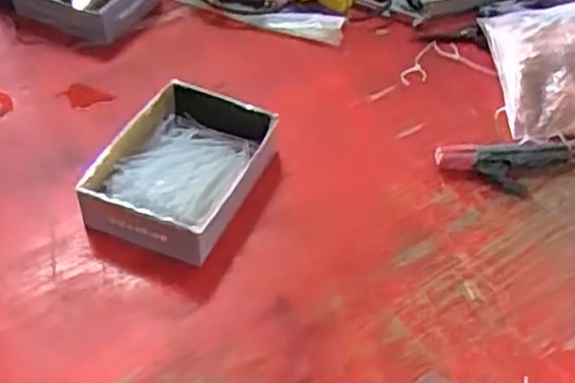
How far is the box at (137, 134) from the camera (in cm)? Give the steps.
Edge pixels: (225, 95), (127, 241)
Actual size ≈ 23.7 cm
Size in the image = √((225 - 127)² + (241 - 95)²) = 176 px
Focal length ≈ 710 px
Distance from the camera = focal length × actual size / size in the image = 710 × 23.7 / 176 = 95.6 cm
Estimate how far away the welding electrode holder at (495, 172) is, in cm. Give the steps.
Edge pixels: (434, 156), (573, 156)
Actual size ≈ 20.5 cm
Size in the image = 573 - 434 = 139 px
Distance from the camera = focal length × actual size / size in the image = 710 × 20.5 / 139 = 104.7 cm
